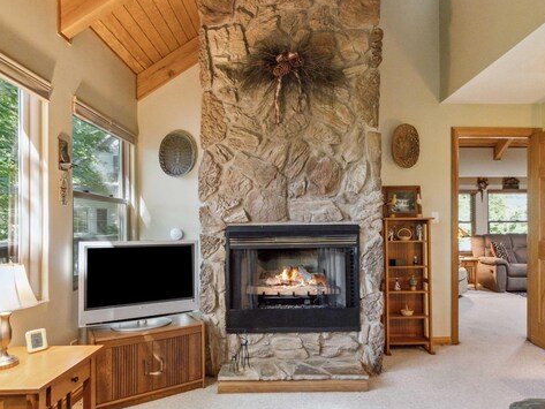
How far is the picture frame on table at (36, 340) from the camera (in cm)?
204.5
